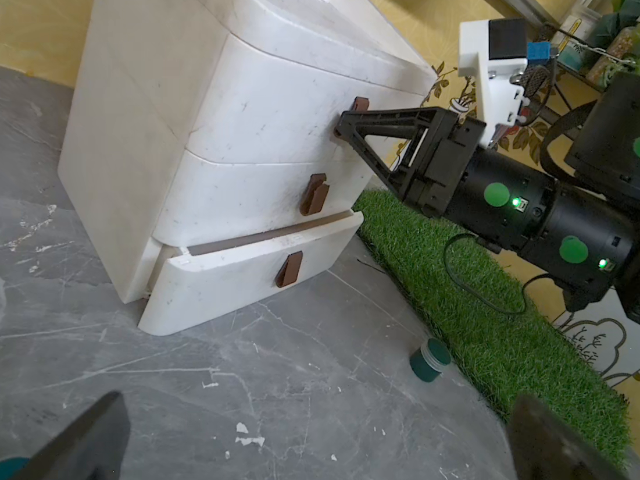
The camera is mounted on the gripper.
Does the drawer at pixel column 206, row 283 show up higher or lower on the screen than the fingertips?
higher
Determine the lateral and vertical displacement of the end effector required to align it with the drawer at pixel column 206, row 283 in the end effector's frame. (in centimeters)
8 centimeters to the left, then 11 centimeters down
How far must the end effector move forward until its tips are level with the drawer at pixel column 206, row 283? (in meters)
about 0.18 meters
